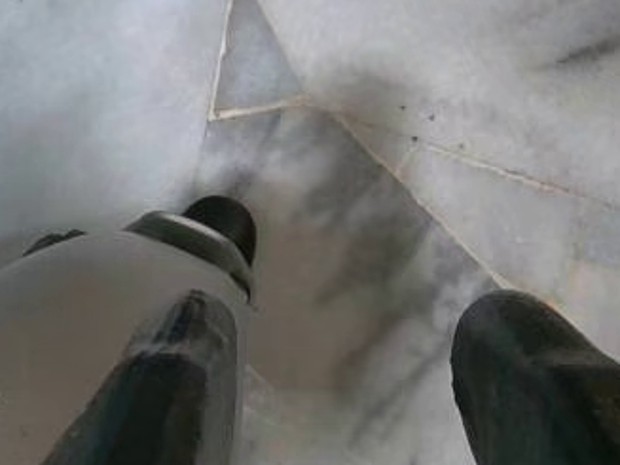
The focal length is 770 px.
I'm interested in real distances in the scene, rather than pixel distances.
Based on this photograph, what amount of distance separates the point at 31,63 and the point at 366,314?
0.341m

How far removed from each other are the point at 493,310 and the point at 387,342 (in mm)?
555

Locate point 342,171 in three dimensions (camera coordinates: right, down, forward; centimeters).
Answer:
(2.6, -4.8, 63.9)

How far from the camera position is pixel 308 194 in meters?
0.638

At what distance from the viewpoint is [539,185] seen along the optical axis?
64.6cm

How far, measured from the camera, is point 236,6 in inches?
24.68

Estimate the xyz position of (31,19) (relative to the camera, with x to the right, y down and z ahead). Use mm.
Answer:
(-224, -169, 618)

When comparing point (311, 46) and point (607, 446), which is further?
point (311, 46)

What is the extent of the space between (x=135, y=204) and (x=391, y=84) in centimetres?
23.1

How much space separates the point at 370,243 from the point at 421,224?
0.045 meters

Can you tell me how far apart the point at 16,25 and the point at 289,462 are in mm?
422

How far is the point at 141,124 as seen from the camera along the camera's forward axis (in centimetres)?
62.7

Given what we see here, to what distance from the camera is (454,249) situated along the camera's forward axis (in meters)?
0.646

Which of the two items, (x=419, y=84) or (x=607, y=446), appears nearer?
(x=607, y=446)

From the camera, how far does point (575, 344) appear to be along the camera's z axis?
0.082 m

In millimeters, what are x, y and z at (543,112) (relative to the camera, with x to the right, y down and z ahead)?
(190, -96, 643)

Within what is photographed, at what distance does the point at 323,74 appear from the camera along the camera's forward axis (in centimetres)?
63.4

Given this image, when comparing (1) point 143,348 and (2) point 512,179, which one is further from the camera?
(2) point 512,179

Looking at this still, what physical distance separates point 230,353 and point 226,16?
569mm

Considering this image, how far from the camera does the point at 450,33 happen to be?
638mm

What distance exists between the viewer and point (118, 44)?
2.042 ft
